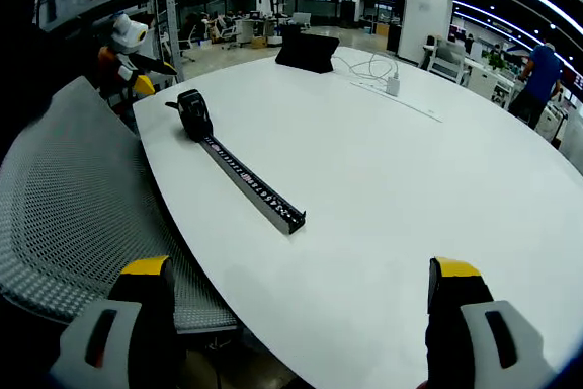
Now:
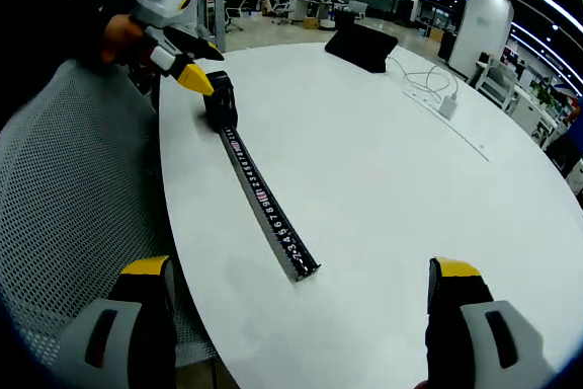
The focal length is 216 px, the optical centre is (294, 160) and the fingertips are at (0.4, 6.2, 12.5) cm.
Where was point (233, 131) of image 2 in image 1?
[211, 137]
